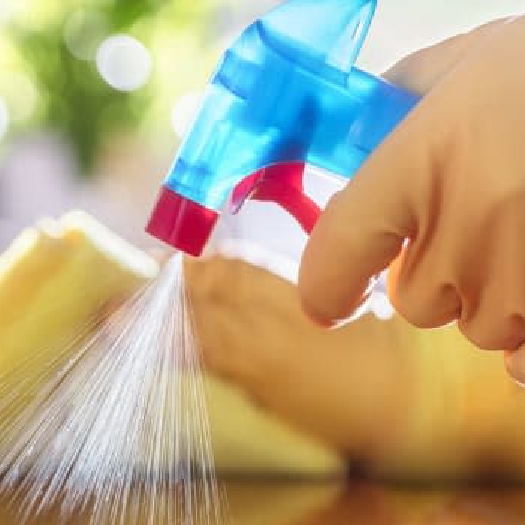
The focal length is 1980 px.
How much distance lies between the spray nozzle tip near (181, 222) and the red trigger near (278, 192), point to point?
roughly 31mm
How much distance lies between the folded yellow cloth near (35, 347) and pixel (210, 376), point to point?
roughly 64mm
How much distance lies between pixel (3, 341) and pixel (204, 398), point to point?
roughly 73mm
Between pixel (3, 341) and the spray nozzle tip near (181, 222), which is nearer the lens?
The spray nozzle tip near (181, 222) is closest.
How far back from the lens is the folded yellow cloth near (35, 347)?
Close to 691mm.
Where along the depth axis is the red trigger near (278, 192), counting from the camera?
I'd estimate 599mm.
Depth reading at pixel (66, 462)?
The depth is 656mm.
